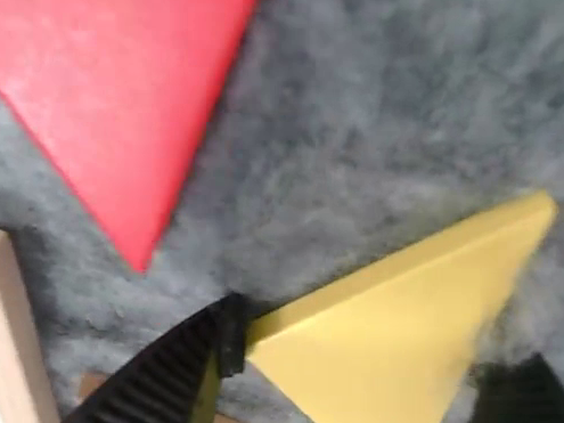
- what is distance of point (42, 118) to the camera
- approx. 8.5 centimeters
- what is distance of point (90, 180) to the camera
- approx. 9.1 centimeters
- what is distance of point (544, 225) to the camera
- approx. 9.3 centimeters
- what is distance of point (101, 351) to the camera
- approx. 12.5 centimeters
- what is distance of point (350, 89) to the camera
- approx. 8.3 centimeters
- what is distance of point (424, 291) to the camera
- approx. 10.0 centimeters
